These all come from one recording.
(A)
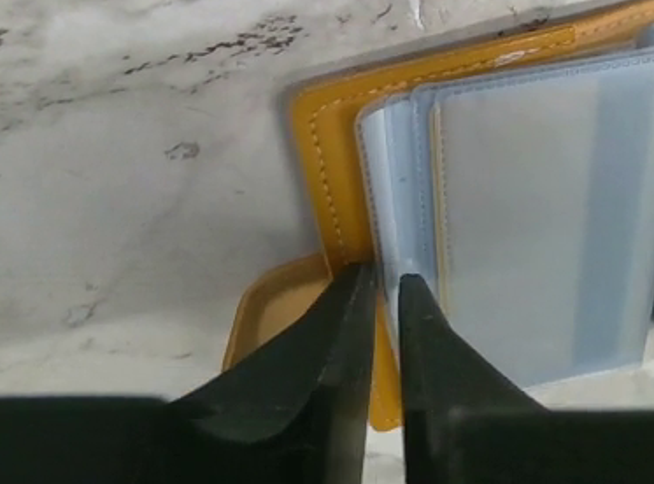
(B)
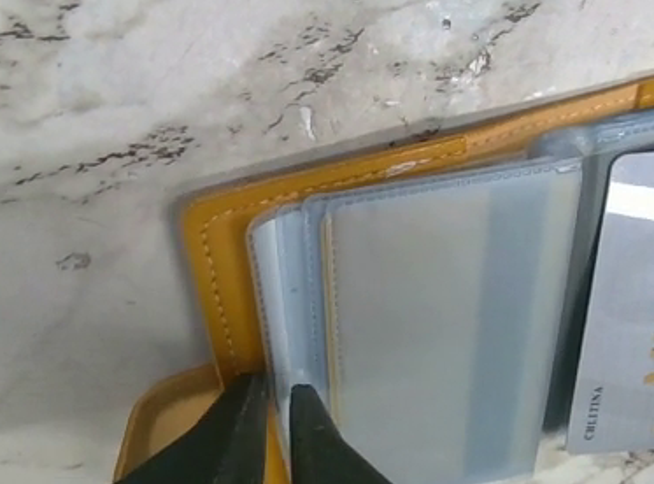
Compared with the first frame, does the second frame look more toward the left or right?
Right
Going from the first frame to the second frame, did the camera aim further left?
No
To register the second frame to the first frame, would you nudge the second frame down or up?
Up
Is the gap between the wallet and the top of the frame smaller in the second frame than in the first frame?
No
